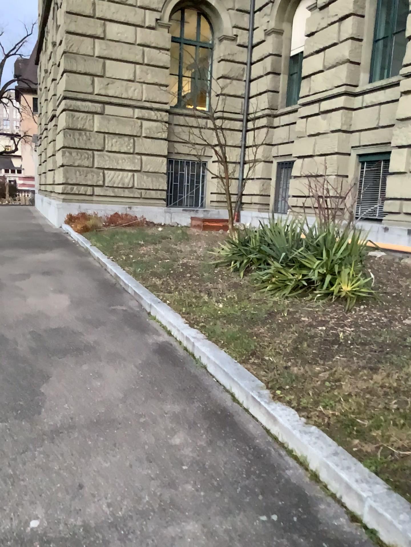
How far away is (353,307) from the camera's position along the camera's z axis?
4543 mm

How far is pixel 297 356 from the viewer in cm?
323

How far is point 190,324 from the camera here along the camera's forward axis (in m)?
4.07

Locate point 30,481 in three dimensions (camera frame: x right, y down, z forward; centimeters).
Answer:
(-78, 95, 201)

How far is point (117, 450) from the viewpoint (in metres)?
2.28

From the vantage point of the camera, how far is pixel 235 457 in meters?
2.27

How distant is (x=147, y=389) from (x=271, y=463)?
105 centimetres

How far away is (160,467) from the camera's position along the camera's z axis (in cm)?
216

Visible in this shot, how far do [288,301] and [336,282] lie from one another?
63 cm

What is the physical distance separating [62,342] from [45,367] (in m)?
0.52

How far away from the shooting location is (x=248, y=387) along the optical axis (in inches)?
111

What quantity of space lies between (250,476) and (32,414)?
130 cm

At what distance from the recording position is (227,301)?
188 inches

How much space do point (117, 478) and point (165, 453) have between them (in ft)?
0.97

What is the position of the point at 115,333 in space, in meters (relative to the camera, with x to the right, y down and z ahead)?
(-0.79, 0.59, 4.03)

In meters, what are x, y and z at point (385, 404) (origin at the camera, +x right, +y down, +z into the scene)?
(1.00, 0.75, 2.49)

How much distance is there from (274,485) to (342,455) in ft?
1.15

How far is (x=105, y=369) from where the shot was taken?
326 centimetres
